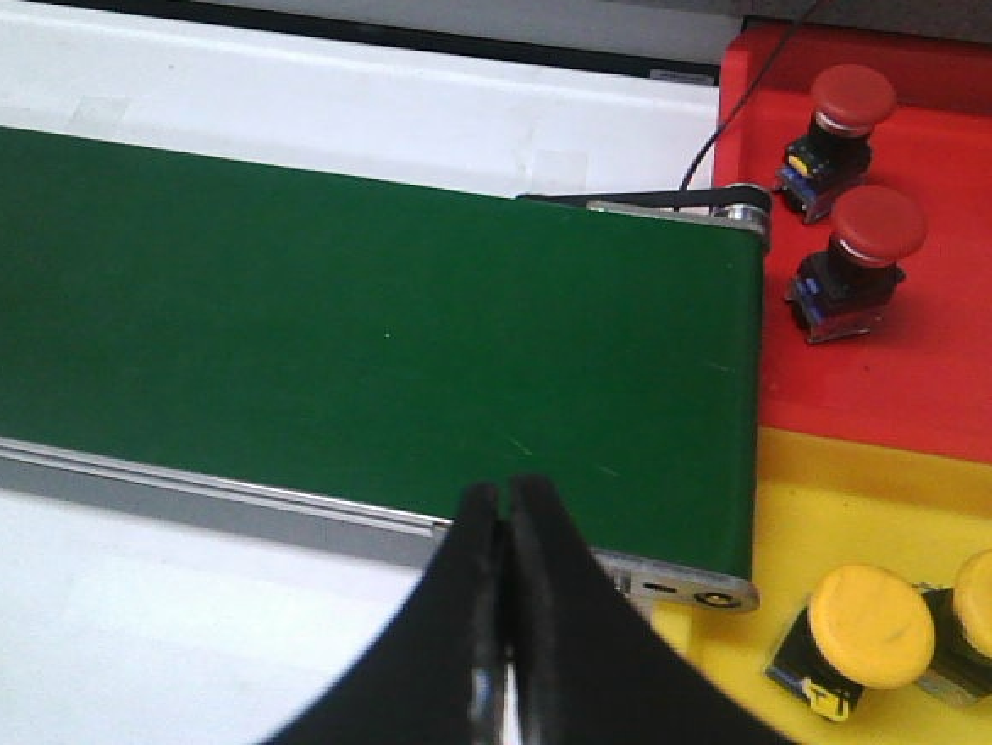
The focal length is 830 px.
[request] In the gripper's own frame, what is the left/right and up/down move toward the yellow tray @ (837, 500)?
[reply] The sideways and vertical offset from the gripper's axis to the yellow tray @ (837, 500) is 14.2 centimeters right and 13.0 centimeters down.
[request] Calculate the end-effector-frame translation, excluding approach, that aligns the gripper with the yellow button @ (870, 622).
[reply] Roughly 11.3 centimeters right and 11.1 centimeters down.
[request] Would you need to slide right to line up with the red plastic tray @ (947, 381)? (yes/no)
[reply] yes
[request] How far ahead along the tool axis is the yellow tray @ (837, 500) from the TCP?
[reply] I'd say 21.6 centimeters.
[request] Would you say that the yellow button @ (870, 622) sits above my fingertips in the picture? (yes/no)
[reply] No.
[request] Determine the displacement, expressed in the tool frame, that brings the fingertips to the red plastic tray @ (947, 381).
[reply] You'd move 20.4 centimeters right, 9.4 centimeters down and 26.1 centimeters forward.
